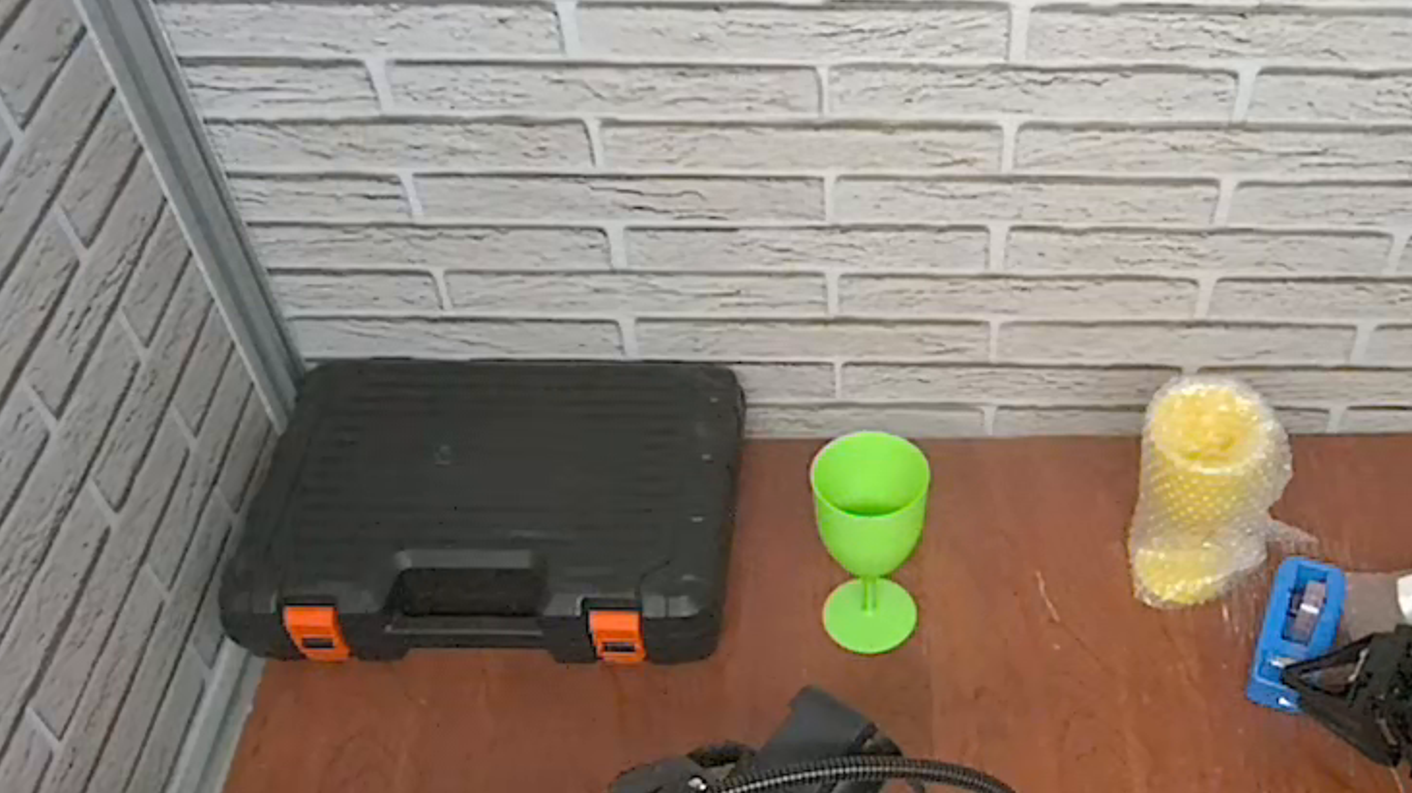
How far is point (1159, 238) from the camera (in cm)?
111.2
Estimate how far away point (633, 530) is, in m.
1.081
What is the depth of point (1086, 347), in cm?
119.6
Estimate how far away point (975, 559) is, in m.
1.159
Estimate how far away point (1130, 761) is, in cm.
103.3
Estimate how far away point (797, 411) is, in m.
1.246
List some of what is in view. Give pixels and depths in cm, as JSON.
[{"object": "yellow plastic wine glass", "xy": [1206, 440], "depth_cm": 105.3}, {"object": "black plastic tool case", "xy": [428, 503], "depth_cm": 110.5}, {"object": "green plastic wine glass", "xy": [869, 490], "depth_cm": 103.3}]
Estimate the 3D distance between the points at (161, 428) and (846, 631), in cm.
52.7
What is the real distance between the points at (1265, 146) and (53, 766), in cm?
94.1
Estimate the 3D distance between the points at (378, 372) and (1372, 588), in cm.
84.3
